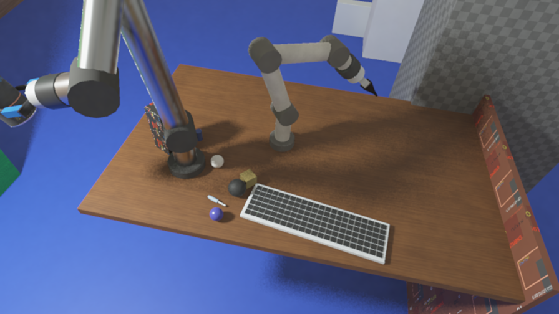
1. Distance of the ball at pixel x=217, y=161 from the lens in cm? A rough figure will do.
112 cm
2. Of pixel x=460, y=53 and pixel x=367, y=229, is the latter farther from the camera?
no
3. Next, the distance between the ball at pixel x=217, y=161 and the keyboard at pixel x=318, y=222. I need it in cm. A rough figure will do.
39 cm
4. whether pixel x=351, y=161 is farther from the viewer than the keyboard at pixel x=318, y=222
yes
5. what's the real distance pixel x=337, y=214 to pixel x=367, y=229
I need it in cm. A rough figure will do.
10 cm
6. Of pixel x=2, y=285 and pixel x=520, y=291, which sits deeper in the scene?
pixel x=2, y=285
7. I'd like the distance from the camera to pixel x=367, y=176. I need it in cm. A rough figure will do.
117 cm
